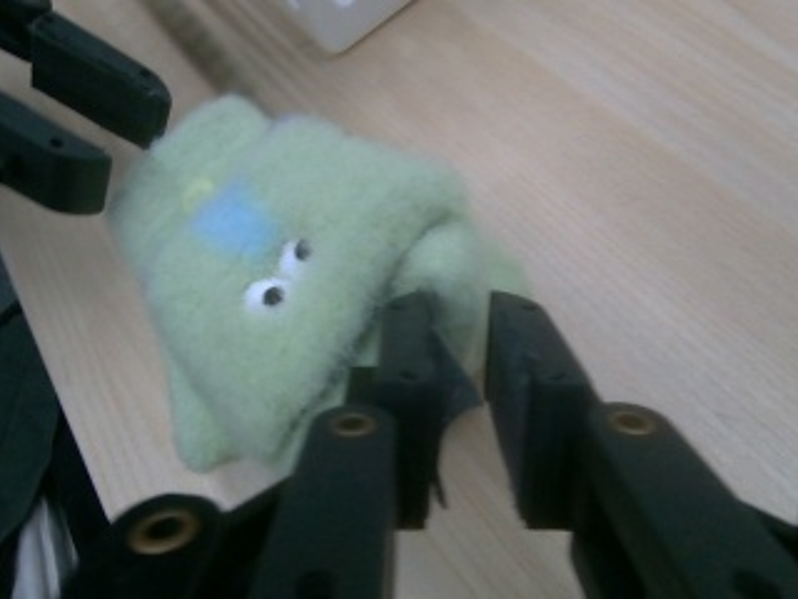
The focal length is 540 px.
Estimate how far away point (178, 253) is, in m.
0.115
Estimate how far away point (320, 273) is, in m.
0.091
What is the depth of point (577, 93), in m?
0.169
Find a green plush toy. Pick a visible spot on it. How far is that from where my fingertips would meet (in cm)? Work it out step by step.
Where the fingertips would meet: pixel (451, 331), depth ≈ 11.2 cm
Green plush toy: pixel (285, 223), depth ≈ 9.6 cm
Forward = object depth − fingertip depth = 9.6 − 11.2 = -1.6 cm
Right of the fingertips ≈ -3.0 cm
Down from the fingertips ≈ -2.0 cm
Total distance = √(forward² + right² + down²) = √((-1.6)² + (-3.0)² + (-2.0)²) = 3.9 cm
